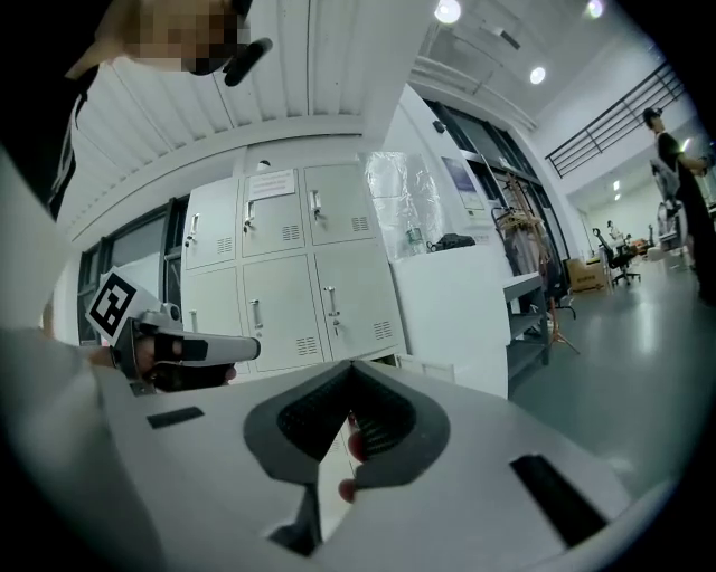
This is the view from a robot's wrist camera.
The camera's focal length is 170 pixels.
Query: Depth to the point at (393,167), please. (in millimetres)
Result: 841mm.
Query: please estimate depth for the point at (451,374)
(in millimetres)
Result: 414mm.
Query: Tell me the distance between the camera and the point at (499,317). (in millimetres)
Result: 647mm.
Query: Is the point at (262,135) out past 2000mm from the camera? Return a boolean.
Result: False
